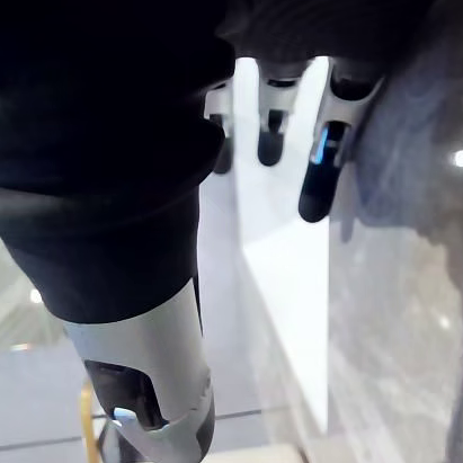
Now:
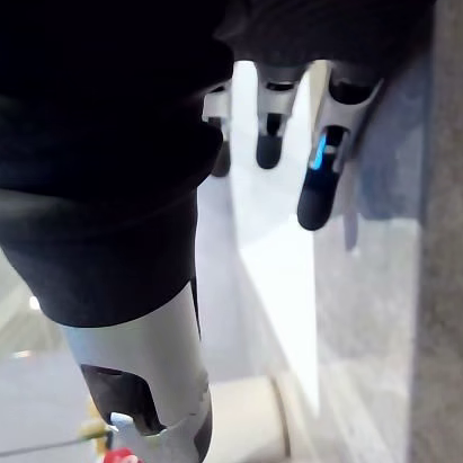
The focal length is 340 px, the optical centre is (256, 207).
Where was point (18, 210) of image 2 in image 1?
on the gripper
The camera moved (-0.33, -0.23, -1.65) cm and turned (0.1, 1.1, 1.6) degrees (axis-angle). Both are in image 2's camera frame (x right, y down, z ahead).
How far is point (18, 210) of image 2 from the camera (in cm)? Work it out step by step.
Same point in image 1: it moves with the camera, so can't triangulate
Depth by eye ≈ 5.3 cm
